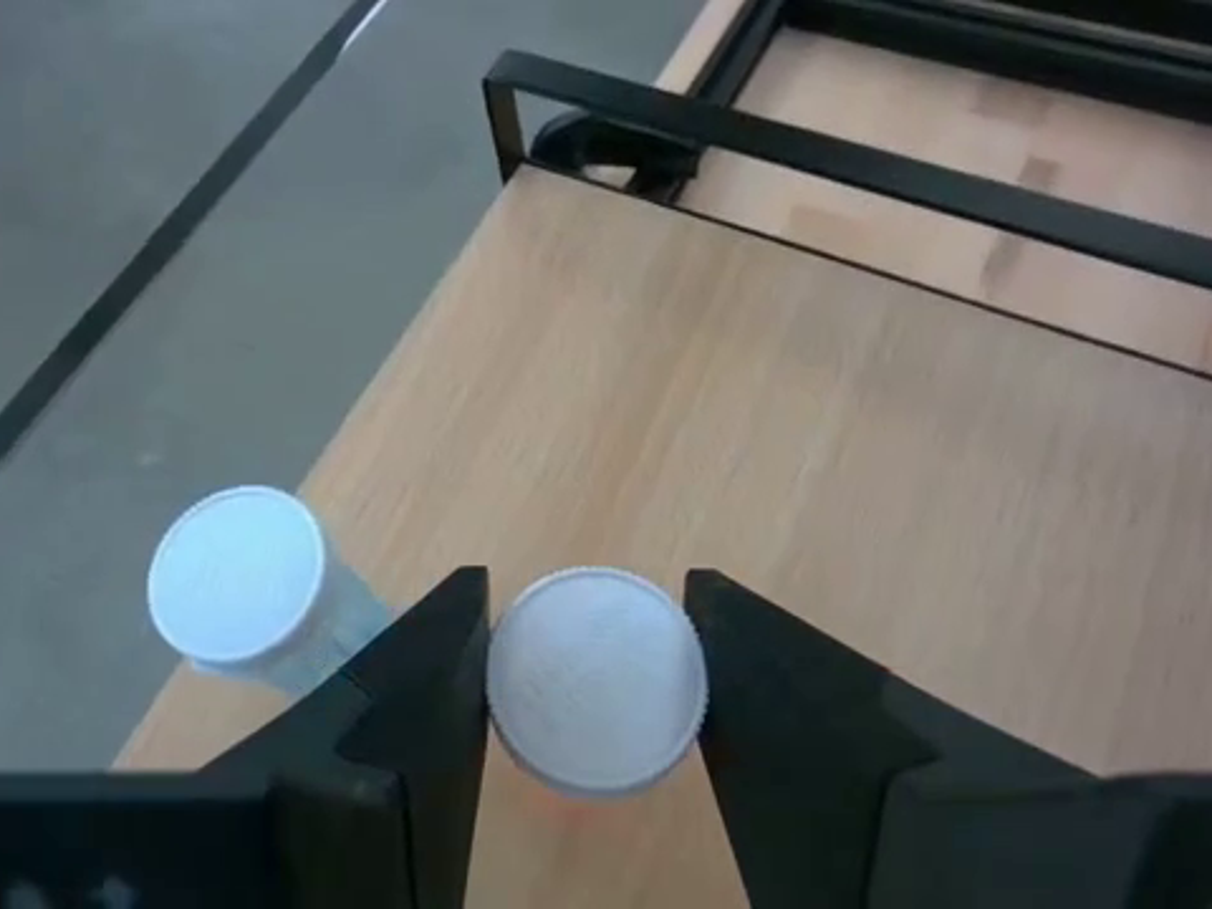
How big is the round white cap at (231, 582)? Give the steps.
True span ≈ 2.6 cm
Opposite edges: (185, 656), (287, 493)
Span in the image = √((287 - 185)² + (656 - 493)²) = 192 px
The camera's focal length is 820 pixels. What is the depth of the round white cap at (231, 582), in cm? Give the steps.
Distance from the camera = focal length · true span / span in the image = 820 · 2.6 / 192 = 11.1 cm
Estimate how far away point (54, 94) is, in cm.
180.7
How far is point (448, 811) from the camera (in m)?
0.077
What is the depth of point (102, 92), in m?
1.791
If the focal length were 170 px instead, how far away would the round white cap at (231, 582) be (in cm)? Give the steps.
Distance from the camera = focal length · true span / span in the image = 170 · 2.6 / 192 = 2.3 cm
